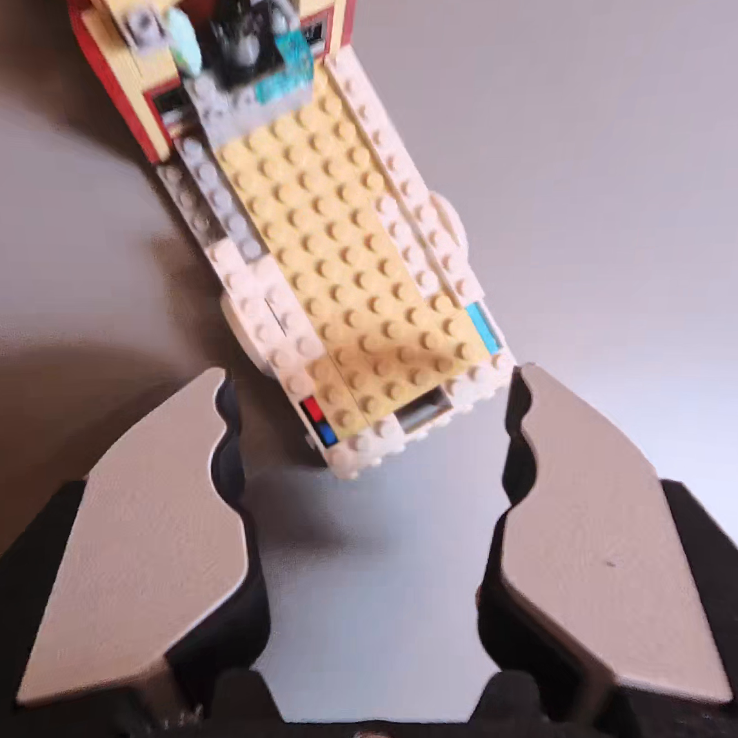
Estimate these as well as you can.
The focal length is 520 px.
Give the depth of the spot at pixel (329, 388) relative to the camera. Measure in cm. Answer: 14.6cm.
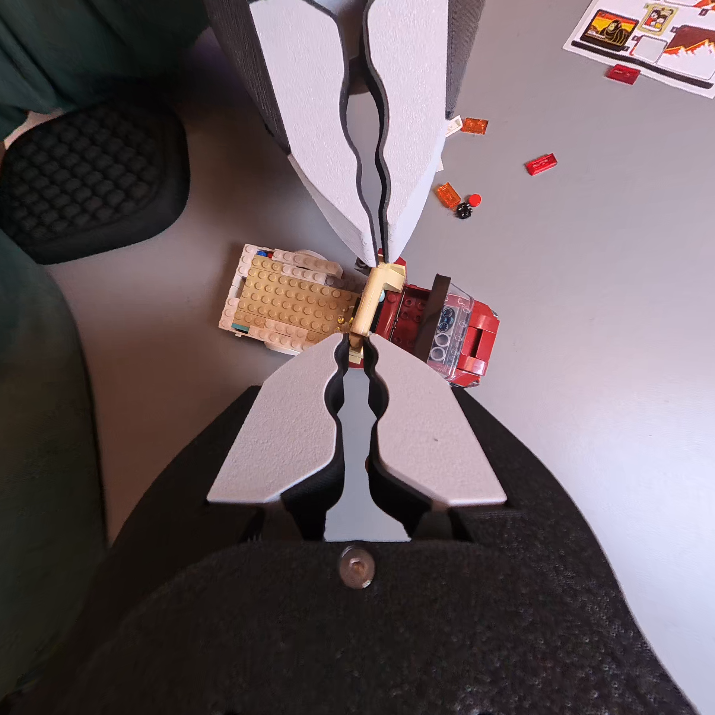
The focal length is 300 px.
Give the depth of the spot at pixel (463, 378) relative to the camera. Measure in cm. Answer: 16.9cm.
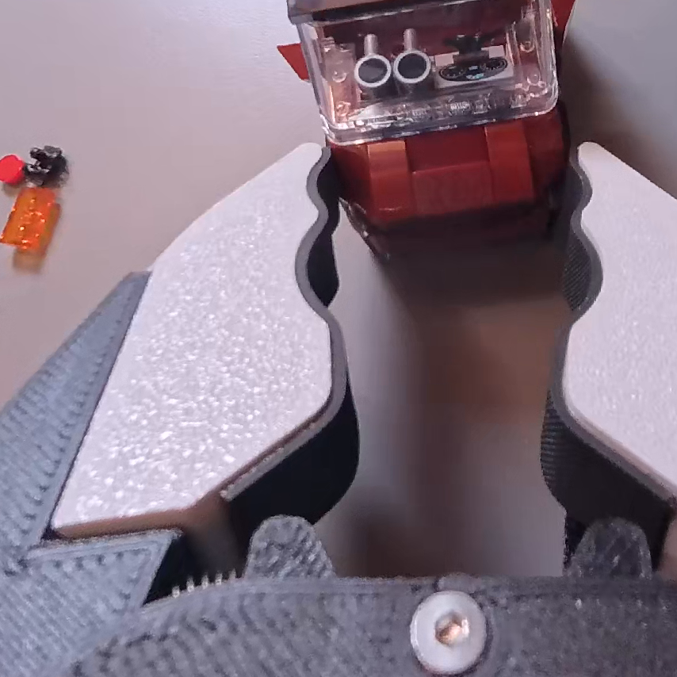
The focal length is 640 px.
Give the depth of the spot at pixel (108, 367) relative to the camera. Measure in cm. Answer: 8.6cm.
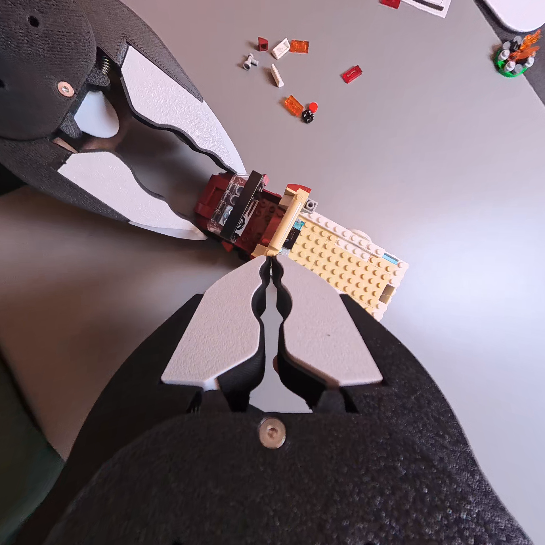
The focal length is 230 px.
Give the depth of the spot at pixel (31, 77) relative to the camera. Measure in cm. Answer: 10.4cm.
